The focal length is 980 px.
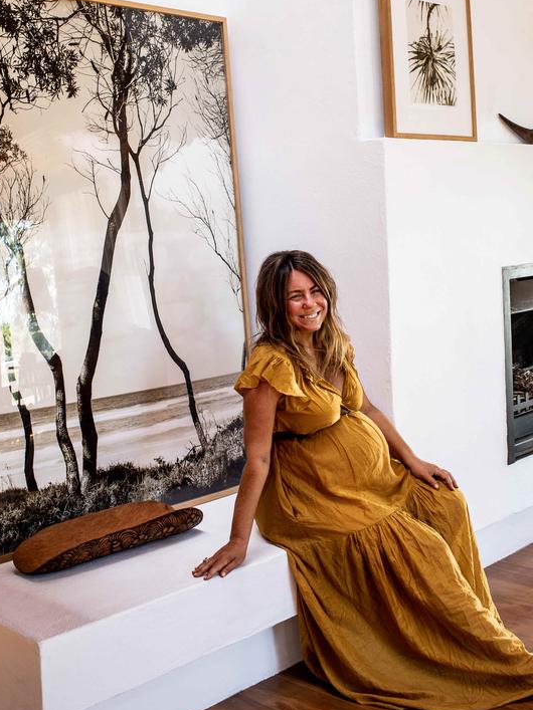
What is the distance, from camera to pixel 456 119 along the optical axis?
3340mm

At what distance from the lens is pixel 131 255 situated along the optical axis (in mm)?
3016

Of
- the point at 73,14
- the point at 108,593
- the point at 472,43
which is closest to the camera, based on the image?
the point at 108,593

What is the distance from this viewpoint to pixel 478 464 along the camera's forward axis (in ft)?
11.3

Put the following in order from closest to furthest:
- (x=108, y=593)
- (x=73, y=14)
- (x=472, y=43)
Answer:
(x=108, y=593) → (x=73, y=14) → (x=472, y=43)

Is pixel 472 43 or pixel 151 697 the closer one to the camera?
pixel 151 697

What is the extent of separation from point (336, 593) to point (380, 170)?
1274 millimetres

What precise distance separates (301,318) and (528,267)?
134 cm

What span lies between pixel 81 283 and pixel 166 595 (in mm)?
984

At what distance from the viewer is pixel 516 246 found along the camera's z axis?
3602mm

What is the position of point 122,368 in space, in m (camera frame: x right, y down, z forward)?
(-0.44, 0.04, 2.98)

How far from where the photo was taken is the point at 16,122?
107 inches

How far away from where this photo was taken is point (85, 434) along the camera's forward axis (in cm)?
288

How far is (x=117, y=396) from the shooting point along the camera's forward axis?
296 cm

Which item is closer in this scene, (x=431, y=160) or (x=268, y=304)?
(x=268, y=304)

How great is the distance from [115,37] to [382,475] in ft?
5.03

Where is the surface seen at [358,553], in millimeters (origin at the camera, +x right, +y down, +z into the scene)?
(243, 526, 2611)

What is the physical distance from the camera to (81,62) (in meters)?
2.88

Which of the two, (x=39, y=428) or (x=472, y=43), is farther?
(x=472, y=43)

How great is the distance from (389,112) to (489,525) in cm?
152

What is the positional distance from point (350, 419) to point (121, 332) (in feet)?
2.45

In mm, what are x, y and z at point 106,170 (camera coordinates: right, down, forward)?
(-481, -555, 2950)

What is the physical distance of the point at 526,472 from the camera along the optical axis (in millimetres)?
3695
